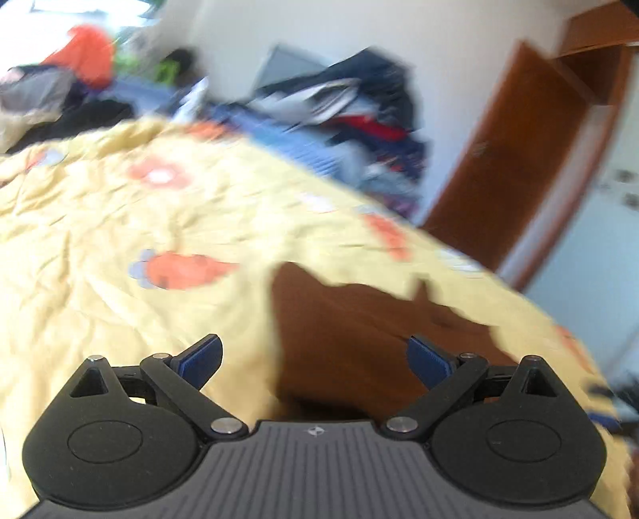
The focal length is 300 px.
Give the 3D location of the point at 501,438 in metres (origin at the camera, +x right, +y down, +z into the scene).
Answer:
(0.041, 0.037, 0.049)

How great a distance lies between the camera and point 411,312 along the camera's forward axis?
33.8 centimetres

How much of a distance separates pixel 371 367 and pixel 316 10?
8.873ft

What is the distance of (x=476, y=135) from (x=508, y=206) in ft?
2.213

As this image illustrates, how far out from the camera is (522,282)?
1.357 m

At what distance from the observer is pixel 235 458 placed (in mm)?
49

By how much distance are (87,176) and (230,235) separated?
213 millimetres

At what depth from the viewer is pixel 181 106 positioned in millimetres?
626

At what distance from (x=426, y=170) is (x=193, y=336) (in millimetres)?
2385

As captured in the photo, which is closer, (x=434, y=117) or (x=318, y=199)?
(x=318, y=199)

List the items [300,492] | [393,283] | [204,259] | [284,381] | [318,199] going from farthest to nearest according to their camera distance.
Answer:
1. [318,199]
2. [393,283]
3. [204,259]
4. [284,381]
5. [300,492]

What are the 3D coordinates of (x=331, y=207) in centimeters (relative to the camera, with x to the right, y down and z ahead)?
(2.5, -10.8, 52.3)

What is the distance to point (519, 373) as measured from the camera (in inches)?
3.04

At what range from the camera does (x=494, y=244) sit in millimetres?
2334

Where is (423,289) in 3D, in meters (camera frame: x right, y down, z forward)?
(0.140, 0.028, 0.379)

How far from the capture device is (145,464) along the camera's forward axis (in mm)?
42

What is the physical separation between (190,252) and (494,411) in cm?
27.6

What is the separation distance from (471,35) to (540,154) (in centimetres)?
114.6

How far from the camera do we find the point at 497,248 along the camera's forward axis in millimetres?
2345

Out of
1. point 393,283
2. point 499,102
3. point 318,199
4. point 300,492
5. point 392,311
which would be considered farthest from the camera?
point 499,102

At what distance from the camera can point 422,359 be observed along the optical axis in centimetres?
11.8

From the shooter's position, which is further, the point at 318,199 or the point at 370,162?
the point at 370,162
